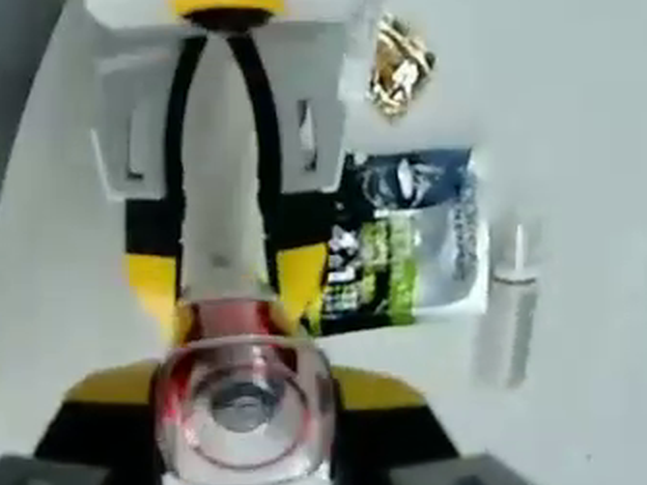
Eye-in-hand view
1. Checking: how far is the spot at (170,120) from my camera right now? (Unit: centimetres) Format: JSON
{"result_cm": 12.8}
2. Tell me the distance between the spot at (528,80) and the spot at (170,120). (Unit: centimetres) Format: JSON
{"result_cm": 29.4}
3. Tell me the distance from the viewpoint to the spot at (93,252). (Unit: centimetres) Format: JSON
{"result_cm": 21.9}
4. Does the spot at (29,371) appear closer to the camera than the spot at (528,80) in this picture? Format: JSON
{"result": true}
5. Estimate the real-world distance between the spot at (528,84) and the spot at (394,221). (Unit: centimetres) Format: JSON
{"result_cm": 17.4}
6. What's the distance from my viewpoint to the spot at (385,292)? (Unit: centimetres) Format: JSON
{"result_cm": 26.0}
